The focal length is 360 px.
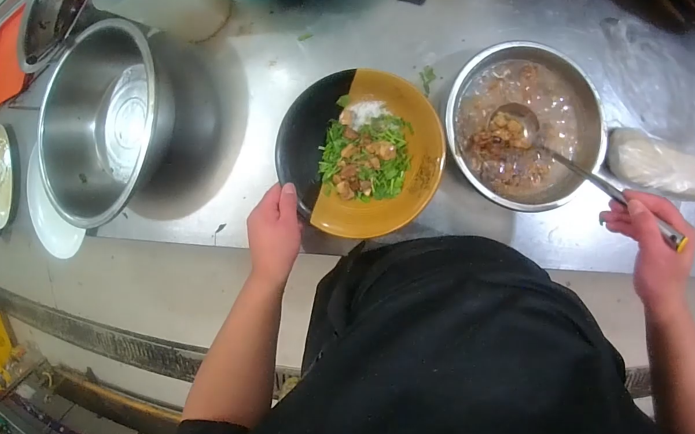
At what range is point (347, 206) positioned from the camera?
47.6 cm

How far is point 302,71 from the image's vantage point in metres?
0.523

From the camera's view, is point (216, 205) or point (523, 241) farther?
point (216, 205)

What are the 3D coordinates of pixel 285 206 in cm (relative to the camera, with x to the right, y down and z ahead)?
(-8.1, -1.4, 45.9)

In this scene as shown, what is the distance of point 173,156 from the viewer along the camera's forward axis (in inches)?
22.38

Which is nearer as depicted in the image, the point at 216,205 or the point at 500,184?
the point at 500,184

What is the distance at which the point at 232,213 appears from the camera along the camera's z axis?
57.0 cm

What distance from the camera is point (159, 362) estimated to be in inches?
63.54

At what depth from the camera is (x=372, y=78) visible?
448mm

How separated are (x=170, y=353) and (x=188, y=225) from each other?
1395mm

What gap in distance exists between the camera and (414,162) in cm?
47.8

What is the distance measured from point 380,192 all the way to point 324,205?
0.263 ft

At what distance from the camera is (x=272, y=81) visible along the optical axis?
526 mm

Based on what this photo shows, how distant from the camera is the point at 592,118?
430 mm

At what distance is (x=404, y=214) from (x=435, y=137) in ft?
0.358

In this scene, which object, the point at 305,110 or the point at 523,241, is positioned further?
the point at 523,241

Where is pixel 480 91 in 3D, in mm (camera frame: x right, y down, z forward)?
(175, -178, 446)

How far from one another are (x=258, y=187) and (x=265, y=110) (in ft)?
0.399

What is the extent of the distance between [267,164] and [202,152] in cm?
12.4

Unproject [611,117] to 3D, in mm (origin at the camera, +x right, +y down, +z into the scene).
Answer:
(428, -183, 457)

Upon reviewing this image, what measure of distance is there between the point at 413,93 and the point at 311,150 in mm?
162
